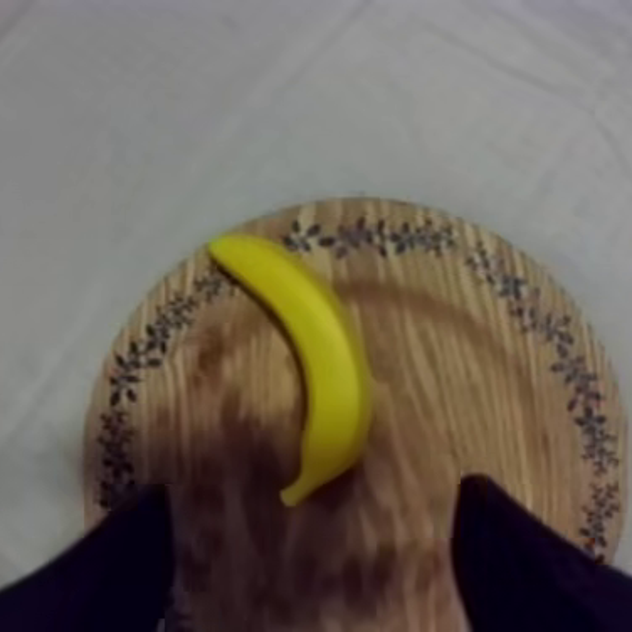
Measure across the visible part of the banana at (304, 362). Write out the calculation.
Actual size ~ 14.0 cm
Opposite edges: (269, 241), (337, 474)
Apparent size = sqrt((337 - 269)**2 + (474 - 241)**2) = 243 px
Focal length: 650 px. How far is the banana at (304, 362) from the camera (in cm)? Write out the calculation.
Depth = focal length * actual size / apparent size = 650 * 14.0 / 243 = 37.4 cm
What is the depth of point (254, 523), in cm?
37.0
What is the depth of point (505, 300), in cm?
36.8
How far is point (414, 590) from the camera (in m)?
0.352
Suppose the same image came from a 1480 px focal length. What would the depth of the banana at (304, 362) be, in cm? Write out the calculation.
Depth = focal length * actual size / apparent size = 1480 * 14.0 / 243 = 85.3 cm
